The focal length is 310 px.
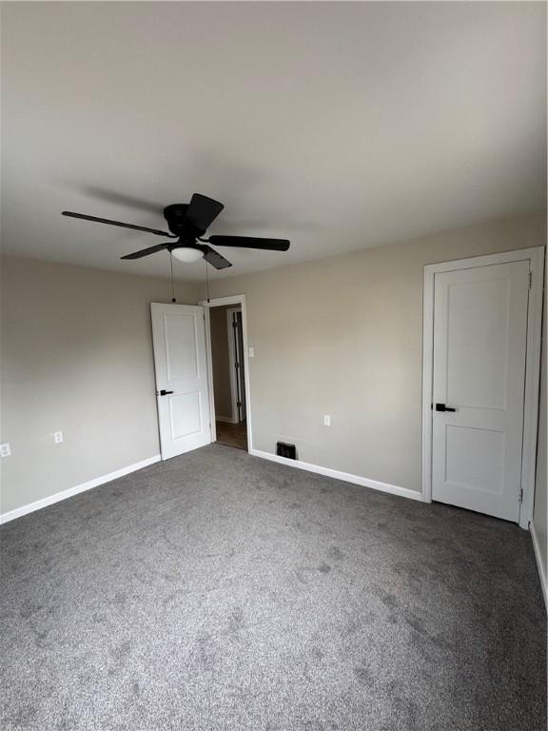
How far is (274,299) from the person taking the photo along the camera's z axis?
3.68m

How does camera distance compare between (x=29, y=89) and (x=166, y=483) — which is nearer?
(x=29, y=89)

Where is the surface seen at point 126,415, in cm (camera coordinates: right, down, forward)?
(-177, 60, 370)

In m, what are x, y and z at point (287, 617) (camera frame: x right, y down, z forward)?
(0.08, 1.41, 1.73)

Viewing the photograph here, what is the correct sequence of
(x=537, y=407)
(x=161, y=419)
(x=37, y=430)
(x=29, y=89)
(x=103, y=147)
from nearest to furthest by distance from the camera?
(x=29, y=89) < (x=103, y=147) < (x=537, y=407) < (x=37, y=430) < (x=161, y=419)

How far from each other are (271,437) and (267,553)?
5.72 ft

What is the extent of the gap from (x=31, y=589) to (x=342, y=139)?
10.2 feet

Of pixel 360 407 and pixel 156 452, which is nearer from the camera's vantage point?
pixel 360 407

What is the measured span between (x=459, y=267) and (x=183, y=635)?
3.09 meters

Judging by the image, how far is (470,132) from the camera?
1.31 m

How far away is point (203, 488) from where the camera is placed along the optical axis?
10.6 feet

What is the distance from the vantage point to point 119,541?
2438 mm

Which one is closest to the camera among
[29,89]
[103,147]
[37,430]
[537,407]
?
[29,89]

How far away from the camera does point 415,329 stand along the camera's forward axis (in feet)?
9.00

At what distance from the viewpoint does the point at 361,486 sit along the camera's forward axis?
3.18 metres

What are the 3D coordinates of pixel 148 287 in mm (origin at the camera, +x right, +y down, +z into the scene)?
(-1562, -968, 3852)

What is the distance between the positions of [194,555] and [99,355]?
2344mm

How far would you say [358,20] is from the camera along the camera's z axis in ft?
2.74

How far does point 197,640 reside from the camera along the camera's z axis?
1.61 m

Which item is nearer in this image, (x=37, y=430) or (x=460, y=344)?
(x=460, y=344)

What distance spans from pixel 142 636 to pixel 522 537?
8.72 ft

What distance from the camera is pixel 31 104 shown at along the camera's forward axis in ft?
3.56

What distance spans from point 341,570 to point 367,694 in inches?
28.1
